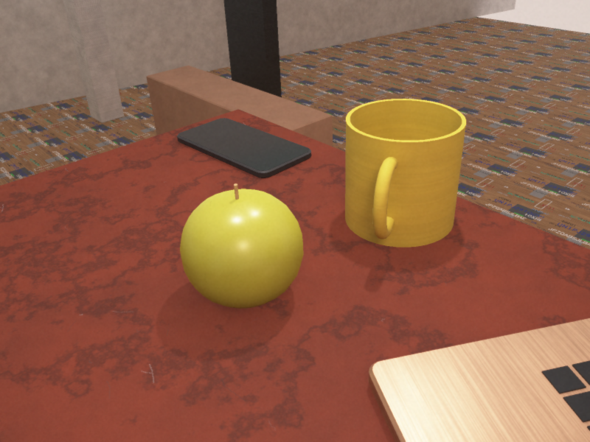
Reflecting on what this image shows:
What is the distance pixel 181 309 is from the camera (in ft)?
1.274

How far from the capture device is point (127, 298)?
0.401m

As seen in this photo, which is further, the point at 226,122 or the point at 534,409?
the point at 226,122

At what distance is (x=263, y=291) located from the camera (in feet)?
1.164

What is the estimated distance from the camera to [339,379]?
32.9 centimetres

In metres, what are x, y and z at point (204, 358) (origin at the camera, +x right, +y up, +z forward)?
(-0.056, -0.085, 0.348)

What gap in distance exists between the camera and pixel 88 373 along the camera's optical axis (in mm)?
340

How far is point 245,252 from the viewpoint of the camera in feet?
1.120

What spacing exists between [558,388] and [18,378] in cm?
31.1

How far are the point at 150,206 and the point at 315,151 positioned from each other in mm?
190

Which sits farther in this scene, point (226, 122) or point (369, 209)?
point (226, 122)

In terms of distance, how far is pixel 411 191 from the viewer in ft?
1.367

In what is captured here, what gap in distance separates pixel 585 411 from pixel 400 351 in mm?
104

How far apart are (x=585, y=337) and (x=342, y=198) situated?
24.0 cm

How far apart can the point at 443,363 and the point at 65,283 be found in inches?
10.91

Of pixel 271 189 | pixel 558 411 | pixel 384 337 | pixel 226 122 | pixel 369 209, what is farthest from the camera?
pixel 226 122

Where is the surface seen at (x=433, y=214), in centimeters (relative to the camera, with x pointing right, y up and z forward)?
(10.6, 0.5, 43.2)

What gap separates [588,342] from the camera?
1.082 feet

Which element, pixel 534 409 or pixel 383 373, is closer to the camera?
pixel 534 409

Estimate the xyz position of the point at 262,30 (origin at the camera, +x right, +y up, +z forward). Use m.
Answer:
(-0.147, 0.852, 2.506)

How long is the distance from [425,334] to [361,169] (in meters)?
0.135

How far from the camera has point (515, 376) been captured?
0.310 metres

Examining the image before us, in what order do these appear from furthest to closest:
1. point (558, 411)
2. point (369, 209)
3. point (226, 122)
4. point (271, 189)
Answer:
point (226, 122)
point (271, 189)
point (369, 209)
point (558, 411)
